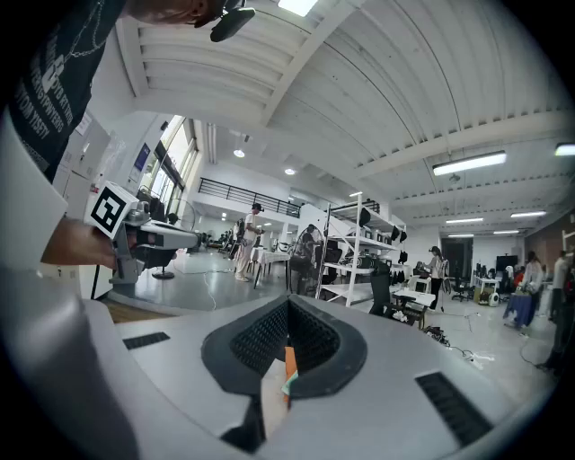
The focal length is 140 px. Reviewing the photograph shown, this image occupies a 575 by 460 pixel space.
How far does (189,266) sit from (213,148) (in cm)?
557.6

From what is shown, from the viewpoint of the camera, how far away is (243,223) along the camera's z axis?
3162mm

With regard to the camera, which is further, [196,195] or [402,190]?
[196,195]

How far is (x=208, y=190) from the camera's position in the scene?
646.8 centimetres

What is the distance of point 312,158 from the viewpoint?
2038 millimetres

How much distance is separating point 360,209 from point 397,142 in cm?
132.9

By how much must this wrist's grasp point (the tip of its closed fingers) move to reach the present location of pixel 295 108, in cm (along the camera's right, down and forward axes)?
(9.0, -166.0, 134.0)

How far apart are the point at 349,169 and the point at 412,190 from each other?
77.17 inches

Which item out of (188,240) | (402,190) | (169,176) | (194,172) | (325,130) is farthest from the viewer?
(194,172)

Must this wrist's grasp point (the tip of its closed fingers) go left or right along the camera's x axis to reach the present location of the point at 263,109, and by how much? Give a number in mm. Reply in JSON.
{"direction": "left", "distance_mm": 341}

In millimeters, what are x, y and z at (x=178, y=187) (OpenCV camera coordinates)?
(-4466, -1706, 4474)

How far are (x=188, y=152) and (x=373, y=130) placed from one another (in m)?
6.17

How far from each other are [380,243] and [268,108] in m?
2.46

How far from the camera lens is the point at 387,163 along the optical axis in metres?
1.89

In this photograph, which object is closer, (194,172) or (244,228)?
(244,228)

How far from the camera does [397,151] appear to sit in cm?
172.7

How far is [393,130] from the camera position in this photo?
1.40 meters

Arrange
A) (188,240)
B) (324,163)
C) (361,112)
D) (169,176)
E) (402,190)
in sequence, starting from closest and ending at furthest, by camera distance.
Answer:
(188,240) < (361,112) < (324,163) < (402,190) < (169,176)

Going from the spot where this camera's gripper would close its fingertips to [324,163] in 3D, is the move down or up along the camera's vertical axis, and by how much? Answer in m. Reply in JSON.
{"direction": "up", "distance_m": 1.198}

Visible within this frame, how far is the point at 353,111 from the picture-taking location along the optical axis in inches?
52.43

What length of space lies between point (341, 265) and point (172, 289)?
253.4 centimetres

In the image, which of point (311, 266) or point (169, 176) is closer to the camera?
point (311, 266)

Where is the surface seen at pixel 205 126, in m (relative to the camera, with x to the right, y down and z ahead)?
(-3.166, -3.917, 3.928)

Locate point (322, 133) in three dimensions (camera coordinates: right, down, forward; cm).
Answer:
(51.7, -149.7, 182.8)

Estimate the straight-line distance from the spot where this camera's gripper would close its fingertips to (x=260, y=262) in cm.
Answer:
258.5

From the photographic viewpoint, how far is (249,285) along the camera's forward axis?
260.6 cm

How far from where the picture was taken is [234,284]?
97.15 inches
